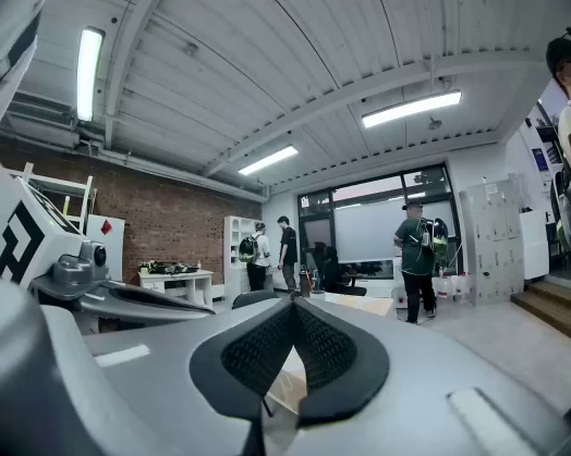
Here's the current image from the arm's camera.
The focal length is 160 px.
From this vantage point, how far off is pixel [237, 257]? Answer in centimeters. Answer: 363.1 centimeters
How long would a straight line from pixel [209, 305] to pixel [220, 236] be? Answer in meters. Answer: 1.481 meters
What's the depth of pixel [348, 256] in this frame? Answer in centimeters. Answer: 349.8 centimeters
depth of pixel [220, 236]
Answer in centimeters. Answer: 361.7 centimeters
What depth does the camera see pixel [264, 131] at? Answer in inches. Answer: 83.0 inches
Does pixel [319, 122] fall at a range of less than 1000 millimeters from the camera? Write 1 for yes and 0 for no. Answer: 0
